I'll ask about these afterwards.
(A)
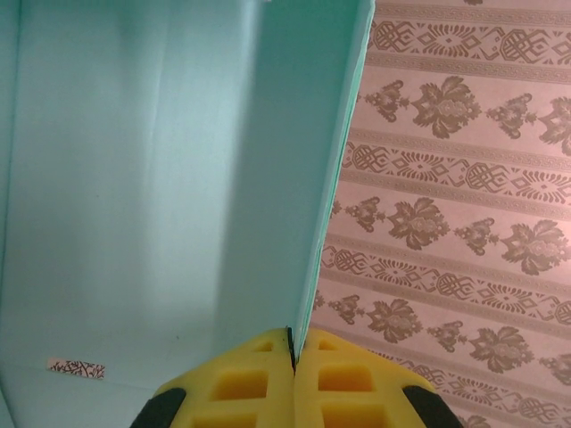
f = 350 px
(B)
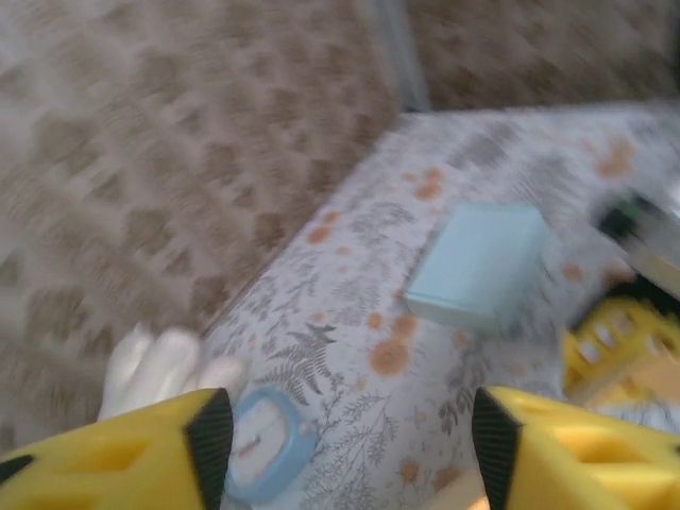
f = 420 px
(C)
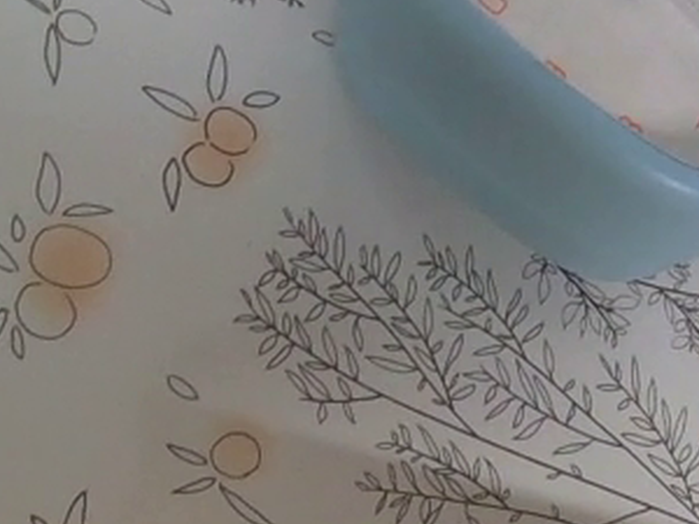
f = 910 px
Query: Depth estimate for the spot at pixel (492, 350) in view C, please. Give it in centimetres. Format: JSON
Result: {"value_cm": 17.6}
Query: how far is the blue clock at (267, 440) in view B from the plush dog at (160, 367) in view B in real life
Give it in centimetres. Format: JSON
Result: {"value_cm": 12.5}
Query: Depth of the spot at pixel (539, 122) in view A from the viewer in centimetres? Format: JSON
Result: {"value_cm": 37.5}
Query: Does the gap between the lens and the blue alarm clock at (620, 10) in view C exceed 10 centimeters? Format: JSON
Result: {"value": true}
